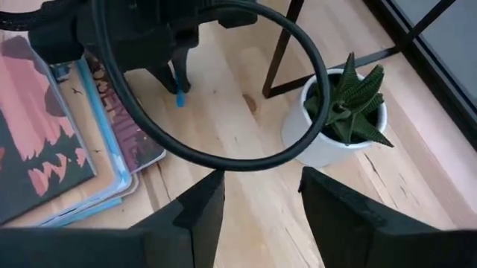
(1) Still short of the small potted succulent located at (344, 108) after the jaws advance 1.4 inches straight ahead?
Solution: yes
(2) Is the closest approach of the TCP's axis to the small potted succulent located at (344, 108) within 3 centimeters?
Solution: no
